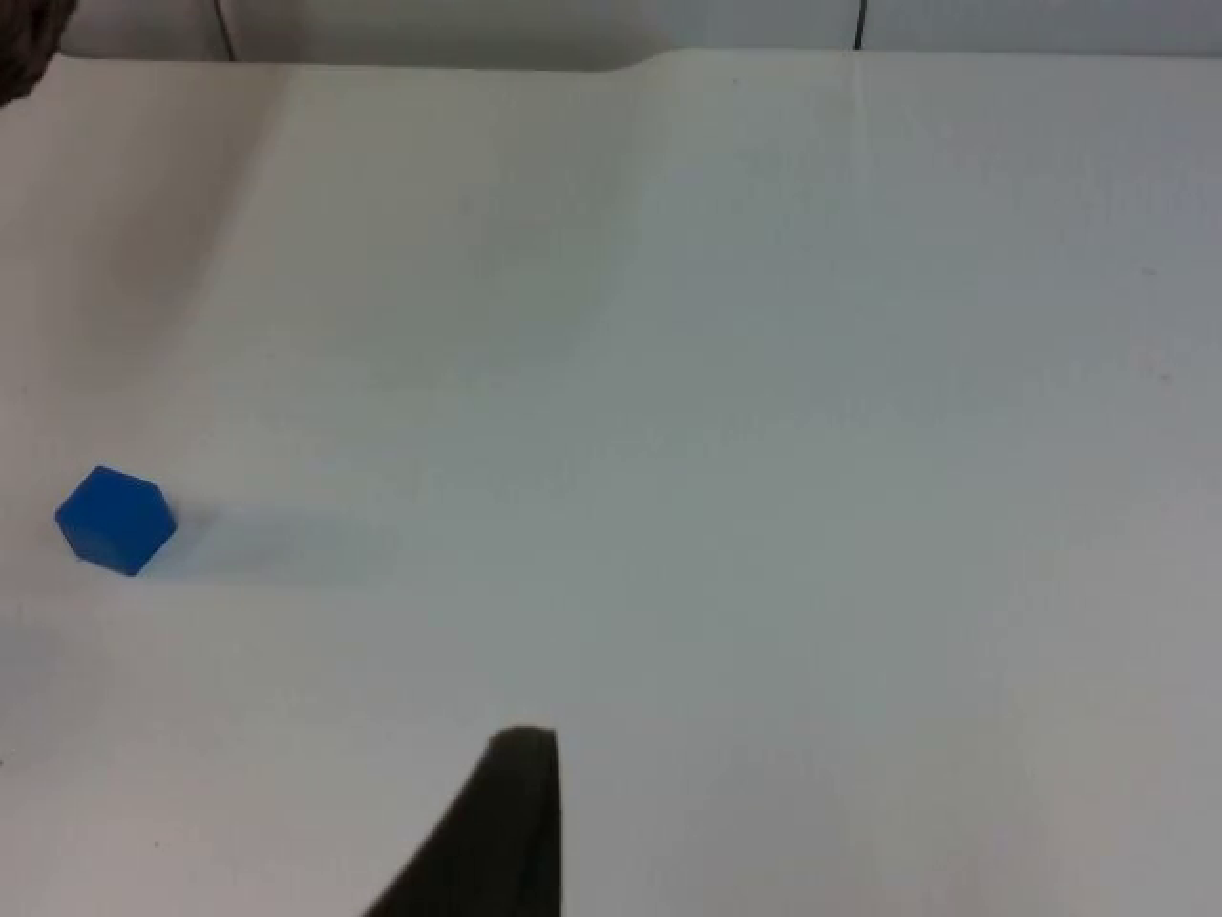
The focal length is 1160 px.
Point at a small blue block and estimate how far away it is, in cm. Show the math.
Location: (117, 520)
Edges: (81, 559), (150, 482)
Apparent size = sqrt((150 - 81)^2 + (559 - 482)^2) = 103 px
True size: about 4.3 cm
Depth = focal length * true size / apparent size = 1160 * 4.3 / 103 = 48.4 cm
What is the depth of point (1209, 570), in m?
0.472
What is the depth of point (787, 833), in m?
0.402
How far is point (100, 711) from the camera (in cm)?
43.8
